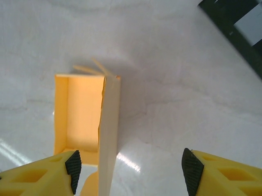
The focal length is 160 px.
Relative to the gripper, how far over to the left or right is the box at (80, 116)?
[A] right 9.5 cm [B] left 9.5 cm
[B]

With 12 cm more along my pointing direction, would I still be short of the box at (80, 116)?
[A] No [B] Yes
[B]

